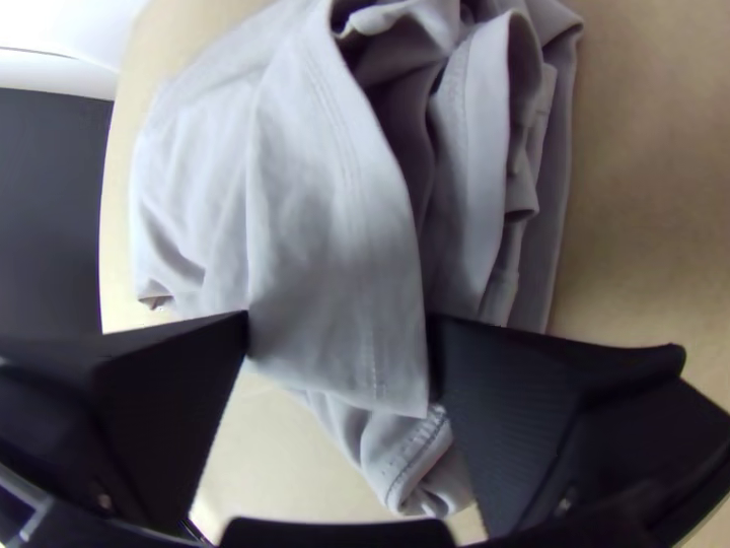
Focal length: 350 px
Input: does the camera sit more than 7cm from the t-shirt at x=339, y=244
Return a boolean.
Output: true
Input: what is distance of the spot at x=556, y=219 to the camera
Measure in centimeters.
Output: 10.7cm from the camera.
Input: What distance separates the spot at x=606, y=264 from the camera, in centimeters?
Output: I'd estimate 10.4cm.
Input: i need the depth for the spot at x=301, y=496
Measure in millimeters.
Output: Approximately 213mm.
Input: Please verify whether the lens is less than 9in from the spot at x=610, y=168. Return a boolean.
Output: true
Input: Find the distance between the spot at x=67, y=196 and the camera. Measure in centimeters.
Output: It's roughly 103.0cm from the lens.
